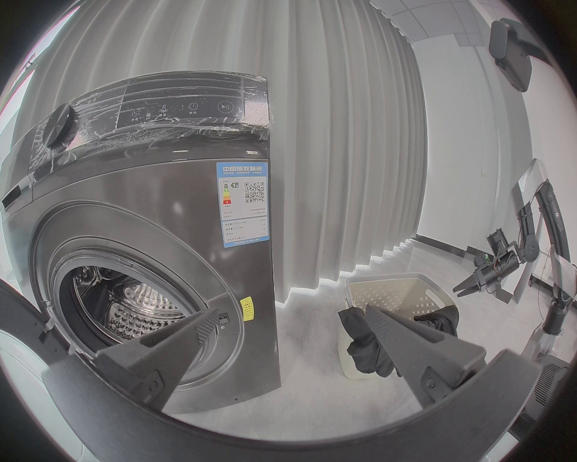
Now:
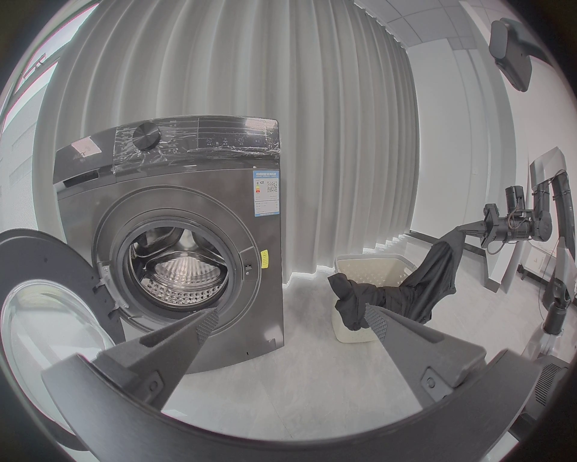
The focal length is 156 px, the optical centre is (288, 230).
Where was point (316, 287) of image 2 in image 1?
[319, 306]
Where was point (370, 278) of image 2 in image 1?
[385, 301]
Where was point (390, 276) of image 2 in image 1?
[408, 298]
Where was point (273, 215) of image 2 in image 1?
[256, 242]
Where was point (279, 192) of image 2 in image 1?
[267, 202]
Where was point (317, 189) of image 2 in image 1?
[322, 191]
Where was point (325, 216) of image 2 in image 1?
[330, 223]
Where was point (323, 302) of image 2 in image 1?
[328, 326]
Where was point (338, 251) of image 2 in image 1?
[344, 262]
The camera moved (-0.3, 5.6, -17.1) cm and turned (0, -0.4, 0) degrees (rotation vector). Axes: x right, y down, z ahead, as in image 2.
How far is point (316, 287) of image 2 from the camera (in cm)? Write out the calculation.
In image 1: (319, 306)
Lens distortion: too large to triangulate
Depth by eye ≈ 101.4 cm
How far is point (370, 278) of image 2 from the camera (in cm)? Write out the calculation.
In image 1: (385, 301)
Lens distortion: too large to triangulate
Depth by eye ≈ 73.8 cm
